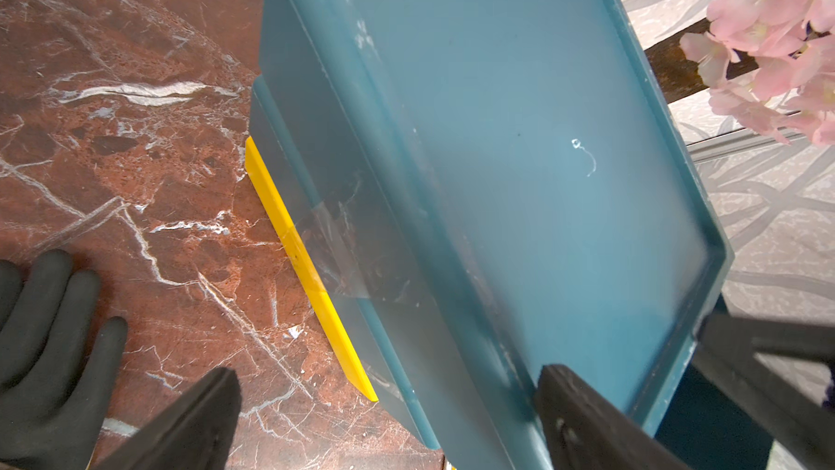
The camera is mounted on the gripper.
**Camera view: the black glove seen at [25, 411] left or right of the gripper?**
left

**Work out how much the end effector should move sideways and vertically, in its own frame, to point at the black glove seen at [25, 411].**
0.212 m left and 0.095 m down

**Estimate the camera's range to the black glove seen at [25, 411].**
about 0.182 m

